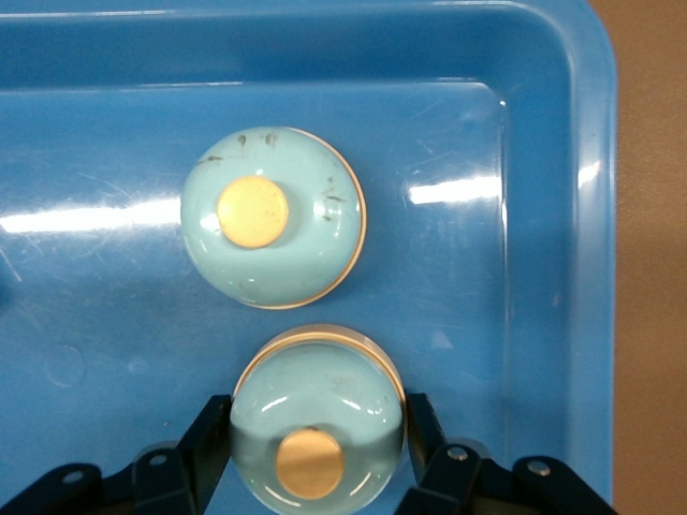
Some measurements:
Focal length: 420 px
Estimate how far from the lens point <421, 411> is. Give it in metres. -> 0.137 m.
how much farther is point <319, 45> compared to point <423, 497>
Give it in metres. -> 0.050 m.
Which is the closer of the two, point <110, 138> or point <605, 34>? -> Point <605, 34>.
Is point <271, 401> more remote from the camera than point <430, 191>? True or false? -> False.
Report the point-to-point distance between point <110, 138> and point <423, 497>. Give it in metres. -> 0.161 m.
